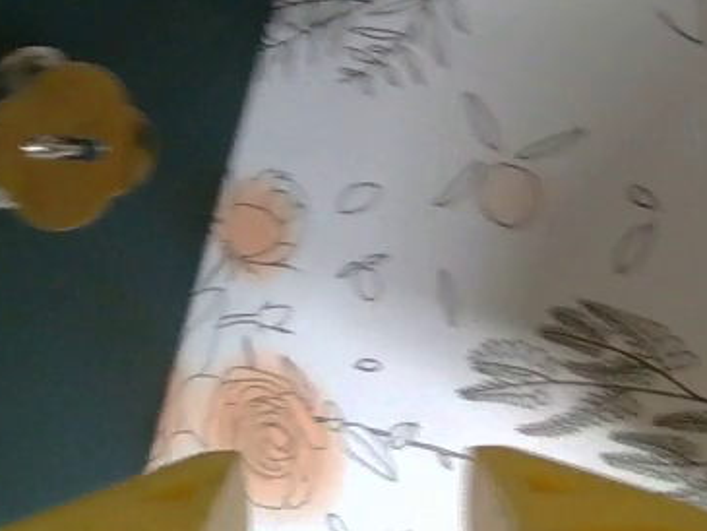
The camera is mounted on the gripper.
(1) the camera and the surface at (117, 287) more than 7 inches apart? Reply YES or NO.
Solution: NO
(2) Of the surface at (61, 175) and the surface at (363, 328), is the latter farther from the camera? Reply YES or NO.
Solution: YES
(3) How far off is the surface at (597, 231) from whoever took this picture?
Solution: 4.1 inches or so.
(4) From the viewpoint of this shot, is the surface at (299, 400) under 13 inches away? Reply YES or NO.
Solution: YES
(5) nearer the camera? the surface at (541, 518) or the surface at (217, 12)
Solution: That's the surface at (541, 518).
